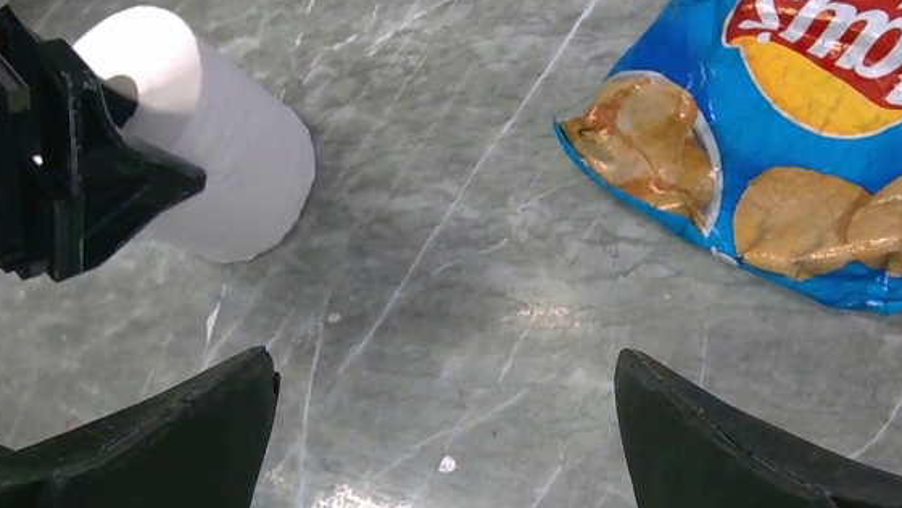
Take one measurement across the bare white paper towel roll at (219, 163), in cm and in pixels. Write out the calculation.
Physical size ≈ 14.1 cm
Endpoints: (160, 9), (255, 256)
Apparent size = √((255 - 160)² + (256 - 9)²) = 265 px
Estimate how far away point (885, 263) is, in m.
0.251
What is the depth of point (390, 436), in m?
0.337
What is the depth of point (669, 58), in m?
0.298
